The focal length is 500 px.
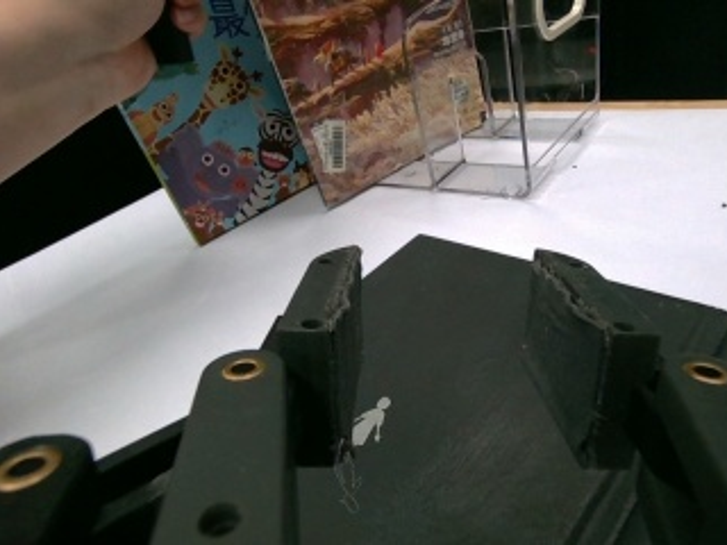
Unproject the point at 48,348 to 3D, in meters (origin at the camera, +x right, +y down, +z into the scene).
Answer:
(-0.210, 0.051, 0.348)

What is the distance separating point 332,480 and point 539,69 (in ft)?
0.997

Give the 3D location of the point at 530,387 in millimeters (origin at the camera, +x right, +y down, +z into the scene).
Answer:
(55, 38, 157)

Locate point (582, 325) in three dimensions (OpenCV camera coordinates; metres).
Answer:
(0.035, 0.009, 0.077)

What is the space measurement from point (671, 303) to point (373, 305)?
117 mm

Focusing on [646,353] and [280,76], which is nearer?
[646,353]

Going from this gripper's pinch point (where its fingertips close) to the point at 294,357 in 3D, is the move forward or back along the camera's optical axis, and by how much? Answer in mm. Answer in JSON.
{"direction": "back", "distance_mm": 36}

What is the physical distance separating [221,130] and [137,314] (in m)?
0.156

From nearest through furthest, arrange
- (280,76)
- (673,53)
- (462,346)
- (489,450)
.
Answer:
1. (489,450)
2. (462,346)
3. (280,76)
4. (673,53)

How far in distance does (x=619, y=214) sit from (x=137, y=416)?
0.962 feet

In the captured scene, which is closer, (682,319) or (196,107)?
(682,319)

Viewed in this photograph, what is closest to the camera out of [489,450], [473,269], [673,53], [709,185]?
[489,450]

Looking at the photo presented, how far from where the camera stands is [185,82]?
37.8 cm

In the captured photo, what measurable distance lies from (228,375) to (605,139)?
388mm

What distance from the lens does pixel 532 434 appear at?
14.3cm

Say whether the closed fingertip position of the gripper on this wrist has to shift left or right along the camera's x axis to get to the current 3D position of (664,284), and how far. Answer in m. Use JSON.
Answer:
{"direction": "right", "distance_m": 0.129}

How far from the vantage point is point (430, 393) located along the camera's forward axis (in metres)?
0.168

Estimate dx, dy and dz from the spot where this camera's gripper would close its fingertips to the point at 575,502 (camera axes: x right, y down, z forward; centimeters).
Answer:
(3.6, 5.3, 1.2)

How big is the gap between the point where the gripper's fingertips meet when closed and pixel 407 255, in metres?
0.134

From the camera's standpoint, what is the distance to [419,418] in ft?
0.526

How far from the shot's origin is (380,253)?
32.9 cm

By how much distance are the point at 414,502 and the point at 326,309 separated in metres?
0.085

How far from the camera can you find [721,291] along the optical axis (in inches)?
8.44

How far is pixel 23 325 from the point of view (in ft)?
1.269

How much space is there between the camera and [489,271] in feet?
0.703

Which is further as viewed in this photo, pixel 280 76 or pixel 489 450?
pixel 280 76

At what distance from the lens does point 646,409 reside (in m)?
0.068
